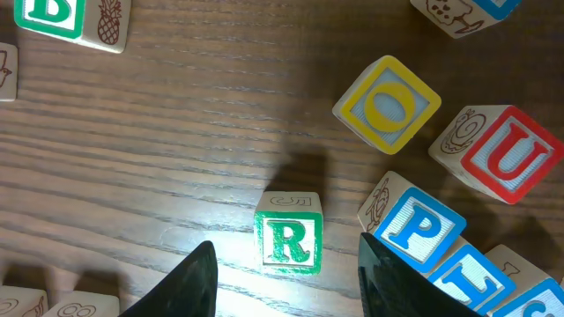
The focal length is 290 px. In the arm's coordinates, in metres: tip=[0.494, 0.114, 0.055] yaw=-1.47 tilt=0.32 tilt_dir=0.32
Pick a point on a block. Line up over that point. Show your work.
Block: at (389, 104)
Spot straight below the gripper: (284, 230)
Error right in the picture ≈ 0.041 m
Error up in the picture ≈ 0.053 m
Picture right, in the arm's axes = (cos(yaw), sin(yaw)) = (cos(-1.47), sin(-1.47)) = (0.101, -0.995)
Picture up, in the arm's axes = (-sin(yaw), cos(yaw)) = (0.995, 0.101)
Move = error right · picture right + error up · picture up = 0.041 · (0.101, -0.995) + 0.053 · (0.995, 0.101) = (0.057, -0.035) m
Goal = tip + move = (0.494, 0.114) + (0.057, -0.035) = (0.551, 0.079) m
Distance to move = √(0.057² + (-0.035)²) = 0.067 m
Already lined up (within 0.02 m)? 0.067 ≥ 0.02, so no
